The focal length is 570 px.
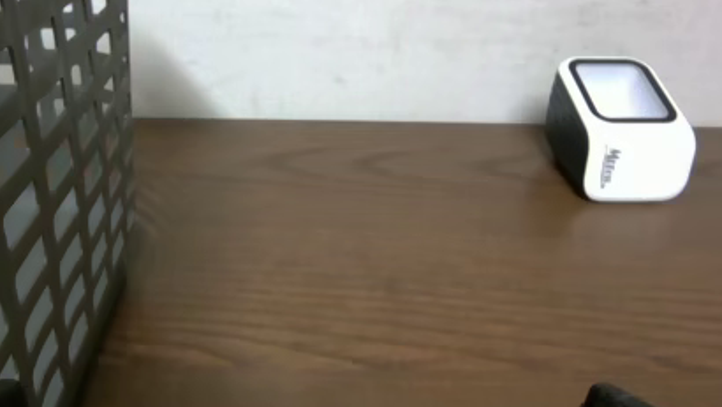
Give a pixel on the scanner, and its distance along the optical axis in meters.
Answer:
[622,131], 0.476 meters

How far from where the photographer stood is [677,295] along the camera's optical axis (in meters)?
0.40

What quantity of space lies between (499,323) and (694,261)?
172mm

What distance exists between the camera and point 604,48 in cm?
60.4

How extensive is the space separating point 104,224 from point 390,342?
177 mm

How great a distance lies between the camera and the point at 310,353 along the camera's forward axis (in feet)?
1.09

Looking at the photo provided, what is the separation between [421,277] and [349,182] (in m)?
0.14

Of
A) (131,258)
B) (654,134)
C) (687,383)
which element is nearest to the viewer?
(687,383)

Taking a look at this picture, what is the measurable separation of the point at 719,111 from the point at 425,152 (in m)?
0.33

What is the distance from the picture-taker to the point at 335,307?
368mm

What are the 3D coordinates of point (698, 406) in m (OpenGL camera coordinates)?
(0.178, -0.108, -0.321)

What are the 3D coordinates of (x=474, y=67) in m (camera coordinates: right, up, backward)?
(0.114, 0.139, -0.604)

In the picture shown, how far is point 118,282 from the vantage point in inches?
13.52

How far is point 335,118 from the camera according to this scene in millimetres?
622

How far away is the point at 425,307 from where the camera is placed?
14.73 inches

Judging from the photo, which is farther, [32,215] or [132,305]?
[132,305]

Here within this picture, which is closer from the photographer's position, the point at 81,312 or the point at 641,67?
the point at 81,312

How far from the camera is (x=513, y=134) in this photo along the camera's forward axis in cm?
61.9
